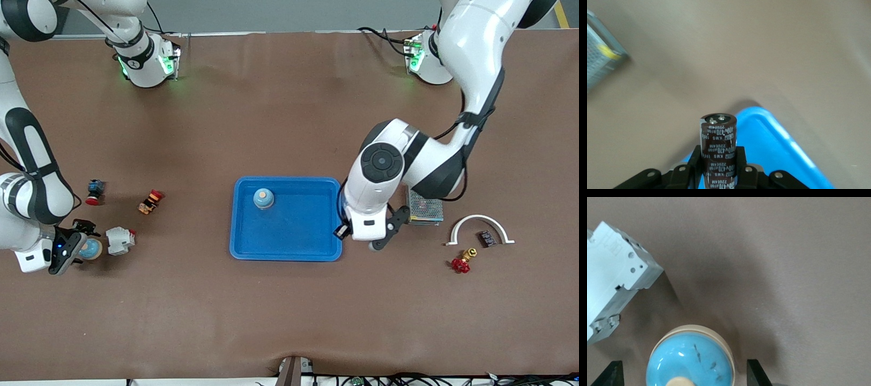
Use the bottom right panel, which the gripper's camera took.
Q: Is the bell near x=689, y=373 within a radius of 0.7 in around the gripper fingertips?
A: nope
